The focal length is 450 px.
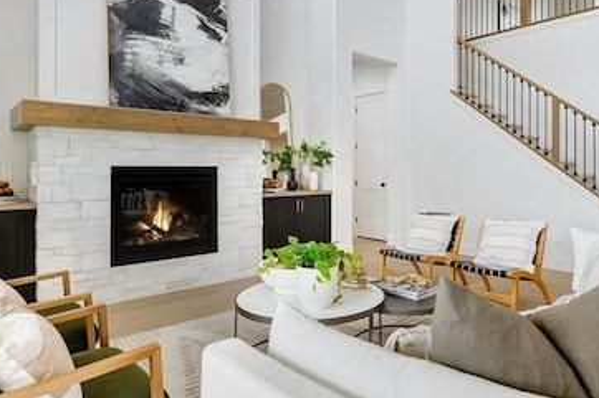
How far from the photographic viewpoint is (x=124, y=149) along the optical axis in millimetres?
4162

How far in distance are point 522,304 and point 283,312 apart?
3010mm

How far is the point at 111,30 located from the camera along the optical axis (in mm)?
4120

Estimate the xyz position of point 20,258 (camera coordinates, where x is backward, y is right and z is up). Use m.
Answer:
(-3.84, -2.05, -0.43)

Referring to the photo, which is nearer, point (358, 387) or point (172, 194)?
point (358, 387)

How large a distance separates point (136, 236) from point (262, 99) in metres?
2.35

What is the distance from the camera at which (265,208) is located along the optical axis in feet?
16.7

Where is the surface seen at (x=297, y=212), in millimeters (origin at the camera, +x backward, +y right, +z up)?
(-5303, 8, -141)

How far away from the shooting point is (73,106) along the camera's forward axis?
3.81 meters

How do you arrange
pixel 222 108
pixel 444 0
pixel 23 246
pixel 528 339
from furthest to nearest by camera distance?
pixel 444 0
pixel 222 108
pixel 23 246
pixel 528 339

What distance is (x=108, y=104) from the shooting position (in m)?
4.15

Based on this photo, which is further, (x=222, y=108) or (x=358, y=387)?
(x=222, y=108)

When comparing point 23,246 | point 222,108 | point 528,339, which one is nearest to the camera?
point 528,339

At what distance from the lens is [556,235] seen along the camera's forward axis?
4751 millimetres

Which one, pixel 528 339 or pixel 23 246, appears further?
pixel 23 246

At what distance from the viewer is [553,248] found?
189 inches

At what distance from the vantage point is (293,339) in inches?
41.9

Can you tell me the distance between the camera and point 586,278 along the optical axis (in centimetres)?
214

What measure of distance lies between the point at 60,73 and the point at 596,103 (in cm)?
581

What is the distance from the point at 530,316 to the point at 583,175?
17.2 ft

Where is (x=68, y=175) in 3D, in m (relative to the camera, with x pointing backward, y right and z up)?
(-3.93, -1.78, 0.20)

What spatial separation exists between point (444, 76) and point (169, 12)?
11.5ft

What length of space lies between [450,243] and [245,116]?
2.47m
